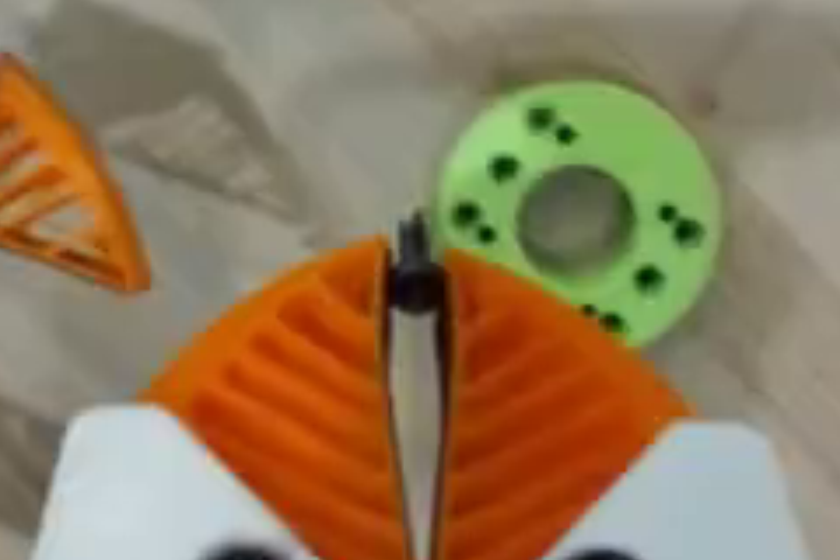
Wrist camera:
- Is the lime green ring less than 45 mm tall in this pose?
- Yes
